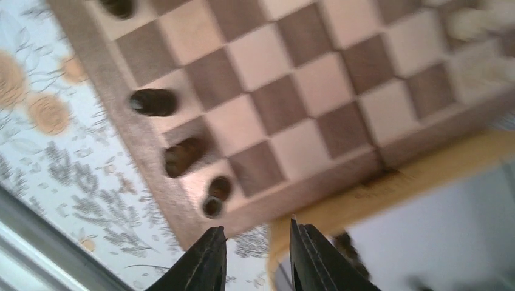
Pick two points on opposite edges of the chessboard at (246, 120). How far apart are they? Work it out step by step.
Physical size ≈ 23.5 cm
Edge pixels: (113, 120), (489, 120)
Apparent size = 489 - 113 = 376 px
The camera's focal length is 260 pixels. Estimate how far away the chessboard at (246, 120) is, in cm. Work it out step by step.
Depth = focal length * physical size / apparent size = 260 * 23.5 / 376 = 16.2 cm
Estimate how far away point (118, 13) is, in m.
0.146
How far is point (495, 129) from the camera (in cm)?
16.3
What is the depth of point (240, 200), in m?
0.170
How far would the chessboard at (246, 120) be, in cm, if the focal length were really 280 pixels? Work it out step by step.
Depth = focal length * physical size / apparent size = 280 * 23.5 / 376 = 17.5 cm
